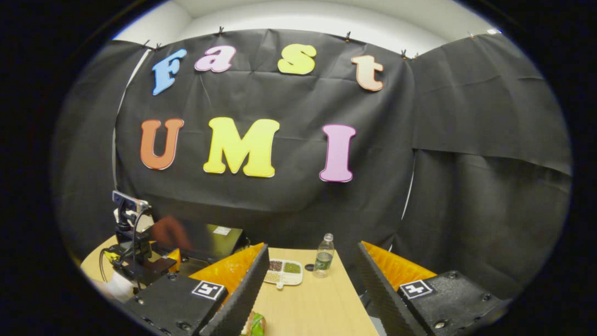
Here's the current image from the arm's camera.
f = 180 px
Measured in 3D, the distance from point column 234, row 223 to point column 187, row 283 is 83.4 cm.
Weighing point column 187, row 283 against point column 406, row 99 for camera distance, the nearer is point column 187, row 283.
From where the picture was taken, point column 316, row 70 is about 81.0 cm away.
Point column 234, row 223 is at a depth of 81.0 cm.
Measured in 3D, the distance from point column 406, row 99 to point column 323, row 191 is 78.1 cm.
